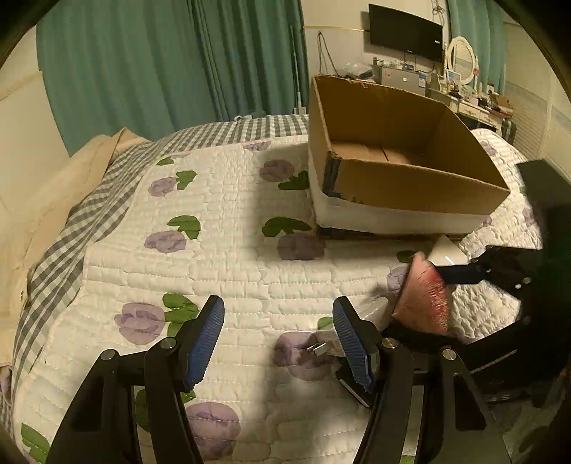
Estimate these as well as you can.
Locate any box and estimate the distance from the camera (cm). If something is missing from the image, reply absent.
(x=399, y=142), 29.8 cm
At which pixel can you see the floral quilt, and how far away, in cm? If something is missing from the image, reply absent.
(x=214, y=250), 21.7 cm
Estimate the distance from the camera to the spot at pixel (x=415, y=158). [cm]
roughly 29.1 cm
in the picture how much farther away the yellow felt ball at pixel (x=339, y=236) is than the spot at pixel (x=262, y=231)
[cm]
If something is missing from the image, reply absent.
absent
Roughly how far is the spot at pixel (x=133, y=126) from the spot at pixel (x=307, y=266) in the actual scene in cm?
roughly 127.1 cm
